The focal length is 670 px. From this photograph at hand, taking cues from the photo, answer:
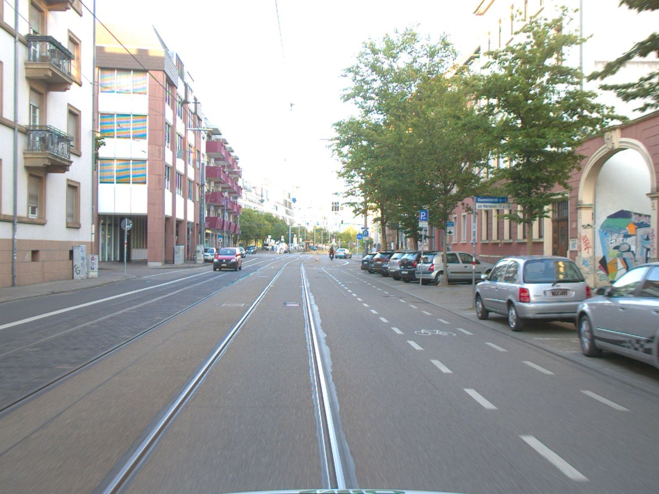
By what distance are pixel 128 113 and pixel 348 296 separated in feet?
118

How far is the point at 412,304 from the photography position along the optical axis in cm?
1956

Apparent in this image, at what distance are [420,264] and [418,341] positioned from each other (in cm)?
1824

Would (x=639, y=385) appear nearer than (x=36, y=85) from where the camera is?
Yes

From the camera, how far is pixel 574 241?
2661 cm

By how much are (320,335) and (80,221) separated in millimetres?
22909

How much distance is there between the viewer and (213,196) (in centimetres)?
7589

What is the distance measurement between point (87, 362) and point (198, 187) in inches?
2519

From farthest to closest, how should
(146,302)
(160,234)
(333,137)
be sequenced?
(160,234), (333,137), (146,302)

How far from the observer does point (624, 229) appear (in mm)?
26270

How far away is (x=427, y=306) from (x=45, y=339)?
1082 centimetres

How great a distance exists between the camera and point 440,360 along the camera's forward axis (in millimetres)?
9526

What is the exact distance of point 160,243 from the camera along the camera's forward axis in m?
51.7

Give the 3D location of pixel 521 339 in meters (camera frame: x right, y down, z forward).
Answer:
(3.45, 1.59, 12.00)

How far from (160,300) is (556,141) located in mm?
11451

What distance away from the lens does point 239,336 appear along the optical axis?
1139 cm

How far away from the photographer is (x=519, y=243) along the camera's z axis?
3307 centimetres

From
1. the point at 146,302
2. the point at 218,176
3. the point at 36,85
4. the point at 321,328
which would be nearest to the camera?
the point at 321,328

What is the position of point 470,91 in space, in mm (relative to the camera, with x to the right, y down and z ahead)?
(3760, -3943, 17735)

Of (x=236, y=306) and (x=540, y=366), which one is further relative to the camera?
(x=236, y=306)

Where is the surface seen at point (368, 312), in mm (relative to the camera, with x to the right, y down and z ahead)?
(961, 1544, 16446)

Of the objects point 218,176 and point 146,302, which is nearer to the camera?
point 146,302

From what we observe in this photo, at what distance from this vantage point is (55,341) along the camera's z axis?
35.9 feet
